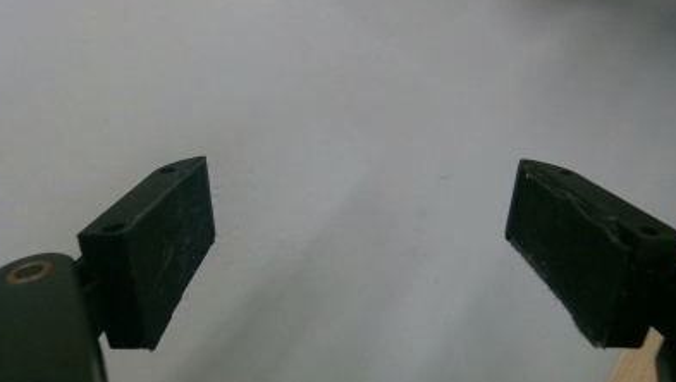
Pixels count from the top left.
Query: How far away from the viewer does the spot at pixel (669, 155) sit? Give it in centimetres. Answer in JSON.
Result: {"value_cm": 21.1}
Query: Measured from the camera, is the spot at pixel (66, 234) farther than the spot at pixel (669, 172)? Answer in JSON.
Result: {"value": false}
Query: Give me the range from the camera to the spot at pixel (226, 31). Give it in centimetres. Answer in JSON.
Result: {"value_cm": 21.6}
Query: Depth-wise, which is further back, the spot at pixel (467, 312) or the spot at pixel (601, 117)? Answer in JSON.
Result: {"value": "spot at pixel (601, 117)"}
